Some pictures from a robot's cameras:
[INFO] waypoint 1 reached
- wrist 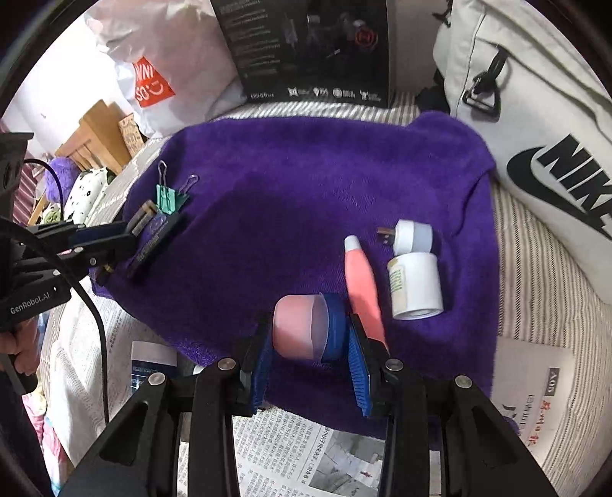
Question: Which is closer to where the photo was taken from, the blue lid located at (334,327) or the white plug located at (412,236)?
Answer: The blue lid.

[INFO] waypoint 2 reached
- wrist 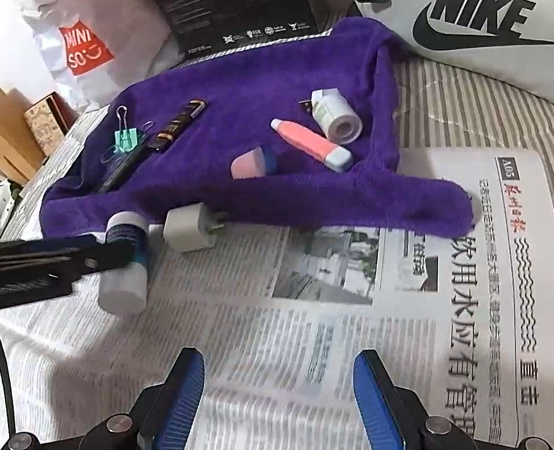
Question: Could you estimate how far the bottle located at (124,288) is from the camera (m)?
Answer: 0.214 m.

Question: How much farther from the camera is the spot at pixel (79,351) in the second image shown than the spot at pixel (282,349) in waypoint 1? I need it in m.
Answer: 0.117 m.

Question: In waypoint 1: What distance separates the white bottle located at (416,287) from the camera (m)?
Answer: 0.111 m.

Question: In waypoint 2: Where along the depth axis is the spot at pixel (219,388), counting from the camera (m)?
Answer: 0.176 m.

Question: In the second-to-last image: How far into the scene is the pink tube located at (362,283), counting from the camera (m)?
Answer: 0.133 m.

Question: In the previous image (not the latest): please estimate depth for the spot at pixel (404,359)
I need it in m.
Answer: 0.119 m.

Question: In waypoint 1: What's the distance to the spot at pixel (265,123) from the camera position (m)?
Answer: 0.201 m.

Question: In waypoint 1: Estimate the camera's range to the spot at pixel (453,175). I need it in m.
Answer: 0.147 m.

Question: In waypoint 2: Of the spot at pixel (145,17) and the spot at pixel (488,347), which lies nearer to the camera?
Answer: The spot at pixel (488,347).

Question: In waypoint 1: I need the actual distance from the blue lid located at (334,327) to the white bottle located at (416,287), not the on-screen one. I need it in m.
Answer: 0.046 m.

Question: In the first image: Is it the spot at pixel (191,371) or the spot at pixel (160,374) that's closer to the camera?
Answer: The spot at pixel (160,374).

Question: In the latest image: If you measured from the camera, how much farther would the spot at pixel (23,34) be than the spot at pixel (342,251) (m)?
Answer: 0.370 m.

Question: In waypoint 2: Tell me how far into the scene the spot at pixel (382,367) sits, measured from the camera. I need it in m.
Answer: 0.102 m.

